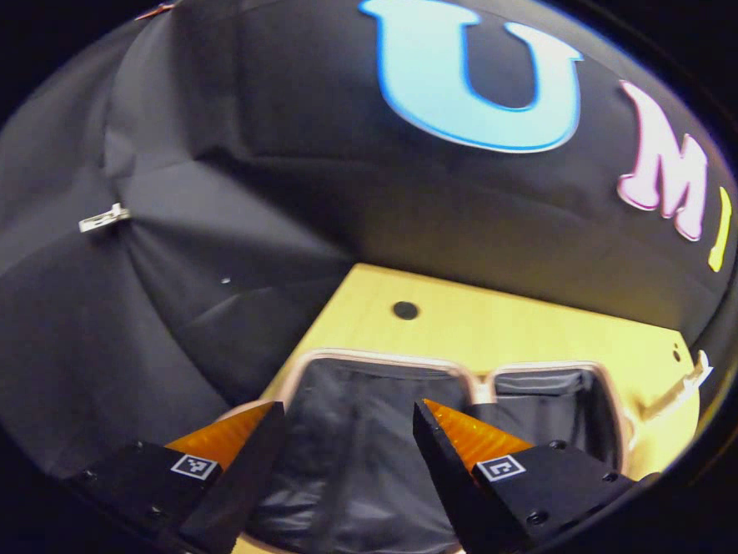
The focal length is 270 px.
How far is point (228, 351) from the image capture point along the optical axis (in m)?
0.553

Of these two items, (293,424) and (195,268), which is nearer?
(293,424)

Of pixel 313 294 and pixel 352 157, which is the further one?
pixel 313 294

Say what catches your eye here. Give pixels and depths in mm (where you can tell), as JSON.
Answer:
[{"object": "small pink suitcase", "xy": [384, 360], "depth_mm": 325}, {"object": "metal clip", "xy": [102, 217]}]

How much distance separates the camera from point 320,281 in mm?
644

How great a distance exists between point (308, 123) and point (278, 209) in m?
0.216

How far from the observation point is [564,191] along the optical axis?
1.082 ft

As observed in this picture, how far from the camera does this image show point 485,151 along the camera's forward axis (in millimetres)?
328

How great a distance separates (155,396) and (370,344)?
18.15 inches

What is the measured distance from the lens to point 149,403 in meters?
0.348

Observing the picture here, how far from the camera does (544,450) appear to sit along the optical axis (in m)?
0.063

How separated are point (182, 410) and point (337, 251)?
0.543 m

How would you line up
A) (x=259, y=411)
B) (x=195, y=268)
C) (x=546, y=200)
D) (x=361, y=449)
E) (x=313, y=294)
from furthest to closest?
(x=313, y=294)
(x=195, y=268)
(x=546, y=200)
(x=361, y=449)
(x=259, y=411)

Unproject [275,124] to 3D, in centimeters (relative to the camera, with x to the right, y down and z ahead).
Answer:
(-15.1, -29.0, 36.2)

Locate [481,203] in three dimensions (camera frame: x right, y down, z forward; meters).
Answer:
(0.186, -0.137, 0.404)

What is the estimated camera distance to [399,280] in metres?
0.583

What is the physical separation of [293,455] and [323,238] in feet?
1.552

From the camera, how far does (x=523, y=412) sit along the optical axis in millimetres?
279
